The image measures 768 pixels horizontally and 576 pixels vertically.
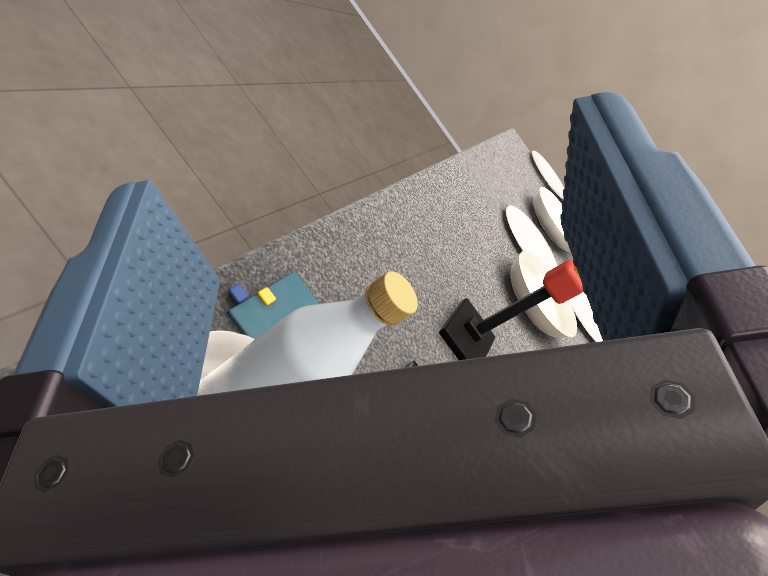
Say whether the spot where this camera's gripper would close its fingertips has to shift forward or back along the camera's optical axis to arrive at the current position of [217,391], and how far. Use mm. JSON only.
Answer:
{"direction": "forward", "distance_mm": 304}

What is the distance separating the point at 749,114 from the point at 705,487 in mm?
4268

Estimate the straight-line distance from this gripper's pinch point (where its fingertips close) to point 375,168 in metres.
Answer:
2.857

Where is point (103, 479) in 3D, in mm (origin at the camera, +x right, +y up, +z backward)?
(-36, -25, -68)

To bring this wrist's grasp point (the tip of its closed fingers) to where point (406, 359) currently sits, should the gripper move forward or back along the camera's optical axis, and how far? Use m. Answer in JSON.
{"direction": "forward", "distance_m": 0.677}

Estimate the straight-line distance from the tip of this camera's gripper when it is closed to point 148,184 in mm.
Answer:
51

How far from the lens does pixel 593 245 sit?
109mm

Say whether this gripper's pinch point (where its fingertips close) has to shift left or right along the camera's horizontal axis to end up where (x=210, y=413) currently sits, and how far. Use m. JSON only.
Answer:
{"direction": "left", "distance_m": 0.020}

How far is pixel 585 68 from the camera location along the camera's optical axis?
3695 millimetres

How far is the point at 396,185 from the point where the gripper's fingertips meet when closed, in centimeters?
99.1

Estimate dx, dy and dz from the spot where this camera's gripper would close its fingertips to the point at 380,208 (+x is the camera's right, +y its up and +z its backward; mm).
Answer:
(-3, 130, -864)

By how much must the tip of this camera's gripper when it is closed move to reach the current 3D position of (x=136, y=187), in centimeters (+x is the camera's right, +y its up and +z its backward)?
(-5.3, 0.2, 1.0)

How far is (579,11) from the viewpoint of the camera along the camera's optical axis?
3.591 m

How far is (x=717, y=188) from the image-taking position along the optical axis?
3.635 m

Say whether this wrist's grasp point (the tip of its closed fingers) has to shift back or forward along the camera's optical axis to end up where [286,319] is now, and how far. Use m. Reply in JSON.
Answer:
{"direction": "forward", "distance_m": 0.270}

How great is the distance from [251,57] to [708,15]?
2.885 meters

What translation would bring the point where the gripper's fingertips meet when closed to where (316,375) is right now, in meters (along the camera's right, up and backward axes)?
(-0.046, -0.085, -0.253)

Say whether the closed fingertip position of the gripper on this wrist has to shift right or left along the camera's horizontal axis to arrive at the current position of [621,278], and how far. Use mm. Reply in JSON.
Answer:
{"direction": "right", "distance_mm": 47}

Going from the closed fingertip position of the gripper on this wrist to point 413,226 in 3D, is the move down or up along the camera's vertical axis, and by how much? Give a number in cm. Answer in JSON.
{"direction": "up", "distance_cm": 10.3}

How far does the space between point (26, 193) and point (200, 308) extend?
1512mm
